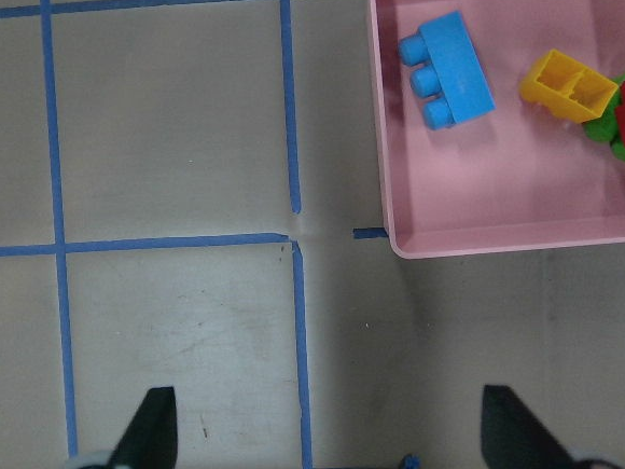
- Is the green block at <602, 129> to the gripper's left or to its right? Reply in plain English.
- The green block at <602, 129> lies to the gripper's right.
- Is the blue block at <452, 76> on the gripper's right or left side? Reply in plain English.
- To center on the blue block at <452, 76>, the arm must translate right.
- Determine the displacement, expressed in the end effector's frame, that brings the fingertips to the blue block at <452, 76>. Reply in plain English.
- The TCP reaches the blue block at <452, 76> after a tool-frame translation of 0.128 meters to the right, 0.146 meters up and 0.307 meters forward.
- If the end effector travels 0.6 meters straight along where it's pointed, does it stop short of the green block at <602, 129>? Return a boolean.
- False
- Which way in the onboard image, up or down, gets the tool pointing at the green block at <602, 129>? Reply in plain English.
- In image space, the end effector points at the green block at <602, 129> after moving up.
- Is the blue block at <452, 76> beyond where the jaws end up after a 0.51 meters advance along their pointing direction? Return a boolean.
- False
